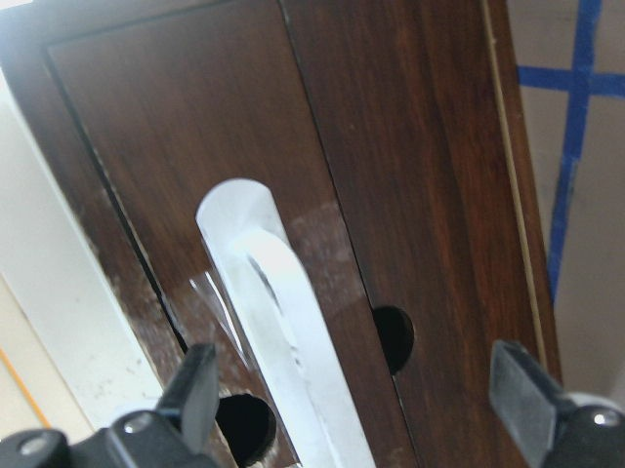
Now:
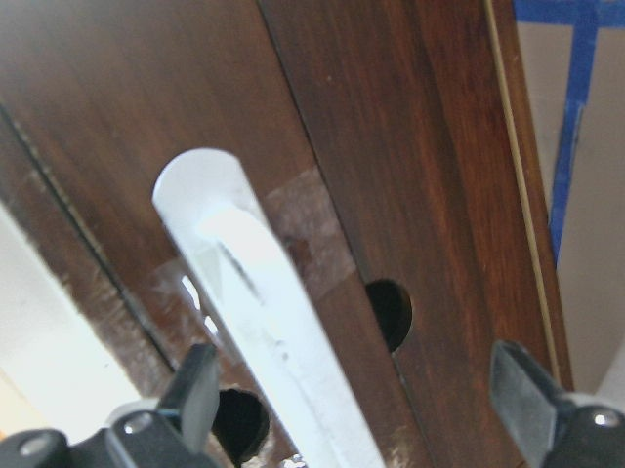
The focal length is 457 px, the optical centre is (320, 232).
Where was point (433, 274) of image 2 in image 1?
[435, 305]
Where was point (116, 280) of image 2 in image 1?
[157, 286]
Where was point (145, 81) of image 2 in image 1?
[200, 121]
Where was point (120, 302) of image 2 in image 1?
[158, 305]
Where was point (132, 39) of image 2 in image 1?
[192, 87]
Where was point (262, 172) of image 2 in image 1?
[288, 202]
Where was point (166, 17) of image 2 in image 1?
[221, 71]
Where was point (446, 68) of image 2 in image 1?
[455, 123]
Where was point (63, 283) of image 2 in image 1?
[113, 285]
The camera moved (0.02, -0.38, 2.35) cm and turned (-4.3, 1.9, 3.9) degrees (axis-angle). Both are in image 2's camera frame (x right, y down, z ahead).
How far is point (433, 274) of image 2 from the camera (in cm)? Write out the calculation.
Same point in image 1: (435, 305)
Lens distortion: small
Corrected for the turn = (435, 305) rotated by (4.3, -1.9, -3.9) degrees = (422, 262)
Disparity in y = 262 - 274 = -12 px
Pixels from centre = 262 - 232 = 30 px
Depth = (focal length · move down - pixels from centre · move ahead) / disparity = (457 · (-0.38) - 30 · 2.35) / (-12) = (-173.66 - 70.5) / (-12) = -244.16 / (-12) = 20.3 cm
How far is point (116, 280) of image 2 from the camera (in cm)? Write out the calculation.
Same point in image 1: (157, 286)
Lens distortion: small
Corrected for the turn = (157, 286) rotated by (4.3, -1.9, -3.9) degrees = (144, 263)
Disparity in x = 144 - 116 = 28 px
Pixels from centre = 144 - 320 = -176 px
Depth = (focal length · move right - pixels from centre · move ahead) / disparity = (457 · 0.02 - (-176) · 2.35) / 28 = (9.14 - (-413.6)) / 28 = 422.74 / 28 = 15.1 cm
